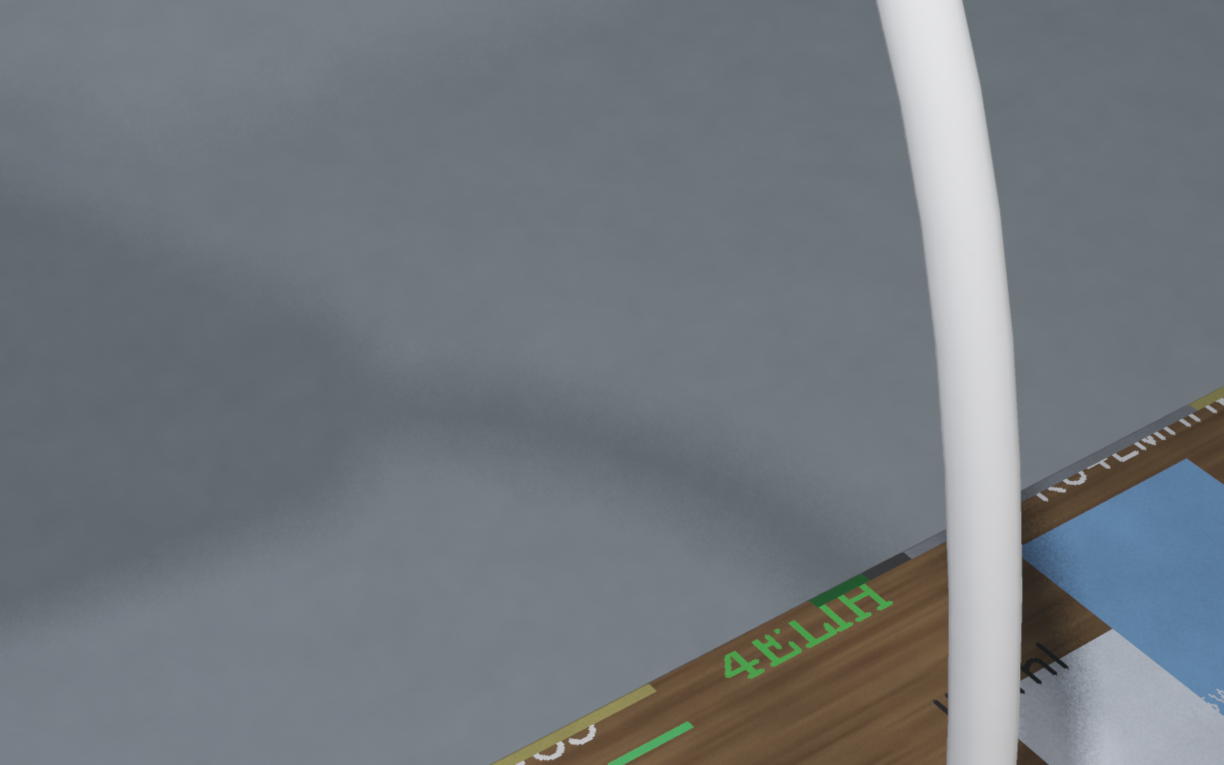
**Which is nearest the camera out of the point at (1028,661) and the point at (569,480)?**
The point at (1028,661).

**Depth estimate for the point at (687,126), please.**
Approximately 199 centimetres.

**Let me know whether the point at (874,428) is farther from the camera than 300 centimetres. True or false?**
False.

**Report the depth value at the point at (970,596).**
Approximately 42 centimetres.

